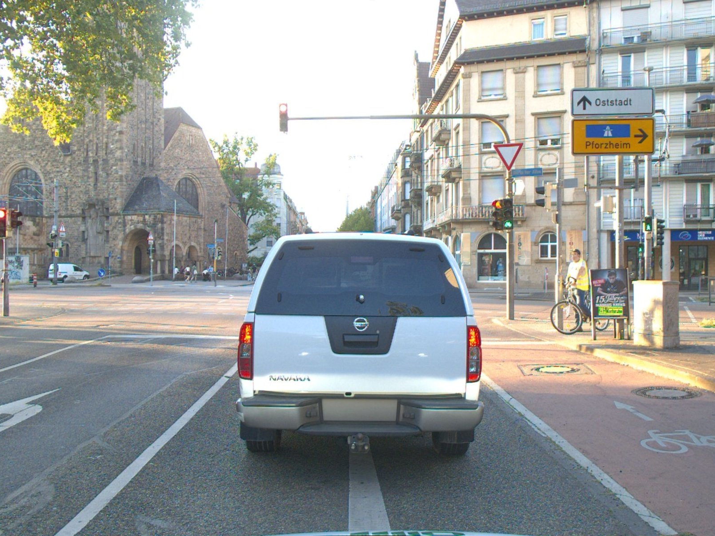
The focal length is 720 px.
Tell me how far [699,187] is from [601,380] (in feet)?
136

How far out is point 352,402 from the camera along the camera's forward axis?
503 cm

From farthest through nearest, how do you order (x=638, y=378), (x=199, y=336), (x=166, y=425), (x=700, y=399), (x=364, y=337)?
1. (x=199, y=336)
2. (x=638, y=378)
3. (x=700, y=399)
4. (x=166, y=425)
5. (x=364, y=337)

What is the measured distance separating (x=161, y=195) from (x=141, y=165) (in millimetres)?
5257

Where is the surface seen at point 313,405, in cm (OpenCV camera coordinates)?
(-31, 90, 496)

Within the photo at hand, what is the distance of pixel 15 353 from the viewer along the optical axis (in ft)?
42.5

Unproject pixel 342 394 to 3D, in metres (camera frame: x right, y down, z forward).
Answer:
(-0.10, 0.84, 5.05)

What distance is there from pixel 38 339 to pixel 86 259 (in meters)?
67.4

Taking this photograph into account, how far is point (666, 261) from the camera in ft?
153

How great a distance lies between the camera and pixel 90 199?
78.3 metres

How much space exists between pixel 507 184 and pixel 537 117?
484cm

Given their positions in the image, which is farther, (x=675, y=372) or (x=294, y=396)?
(x=675, y=372)

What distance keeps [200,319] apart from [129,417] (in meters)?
12.3

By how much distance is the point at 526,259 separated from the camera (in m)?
49.7

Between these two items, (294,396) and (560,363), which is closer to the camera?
(294,396)

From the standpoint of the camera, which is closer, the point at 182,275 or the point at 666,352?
the point at 666,352

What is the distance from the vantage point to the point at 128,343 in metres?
13.7

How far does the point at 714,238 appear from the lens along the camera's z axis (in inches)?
1923

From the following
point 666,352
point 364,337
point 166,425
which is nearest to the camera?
point 364,337

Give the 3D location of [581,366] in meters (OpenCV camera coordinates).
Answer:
(3.25, 1.37, 10.41)

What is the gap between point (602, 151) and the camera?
43.0 ft

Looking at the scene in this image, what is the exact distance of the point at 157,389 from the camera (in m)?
8.74

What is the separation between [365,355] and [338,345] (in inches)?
7.6
